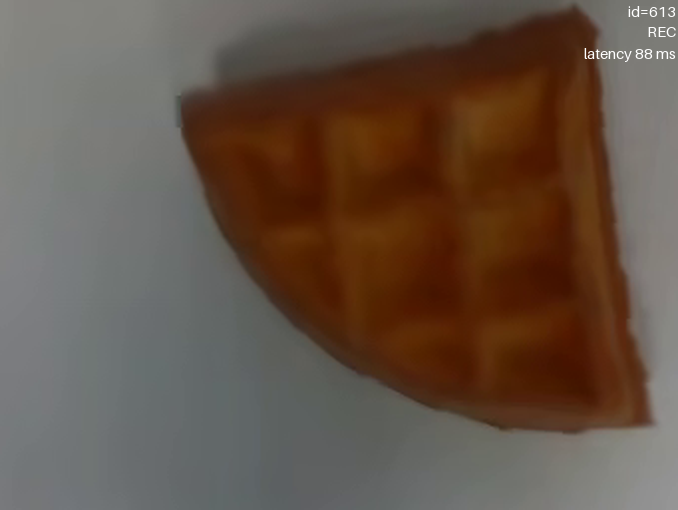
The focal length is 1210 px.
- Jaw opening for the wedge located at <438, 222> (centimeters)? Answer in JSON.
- {"result_cm": 7.2}
